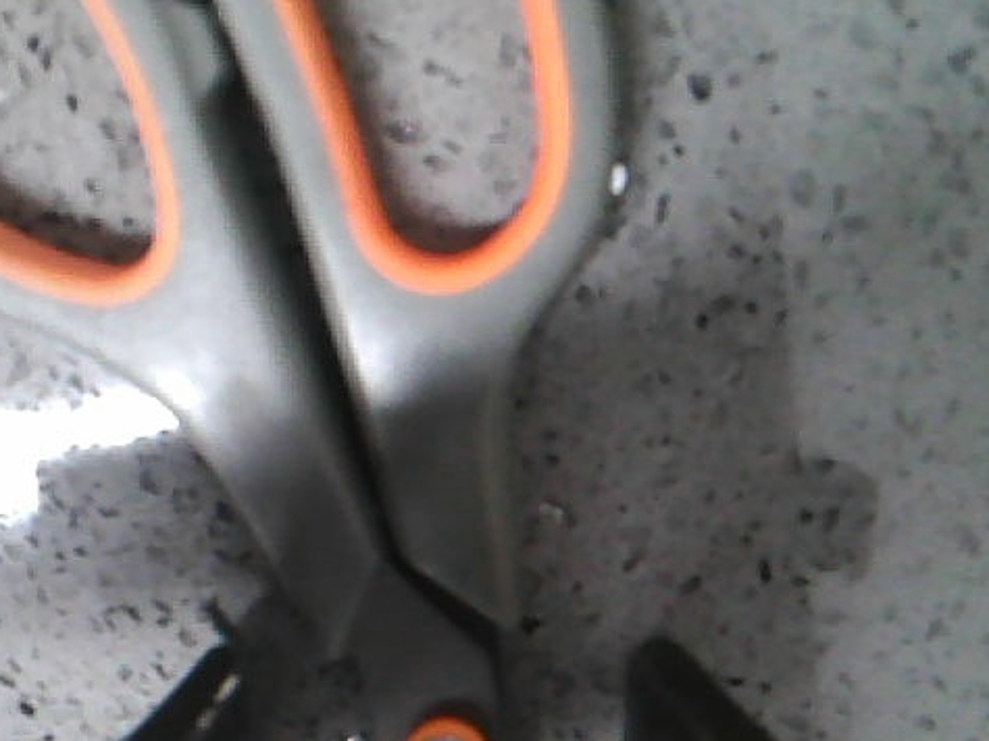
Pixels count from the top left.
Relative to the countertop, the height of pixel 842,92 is 0 inches.
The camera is 4 inches above the countertop.
